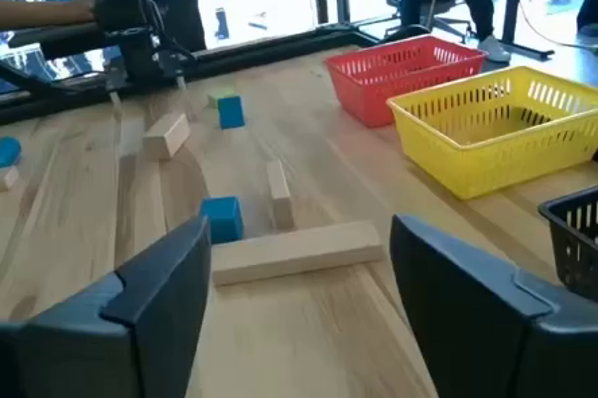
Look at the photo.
Prompt: How far to go forward till I'm level with the small blue cube at pixel x=230, y=108?
Response: 43.7 centimeters

Prompt: Sideways adjustment for the blue block at pixel x=221, y=209?
Response: 4.3 centimeters left

Prompt: The wood block at pixel x=338, y=245: lateral and vertical shift needed to align the TCP?
Response: 4.3 centimeters right / 11.0 centimeters down

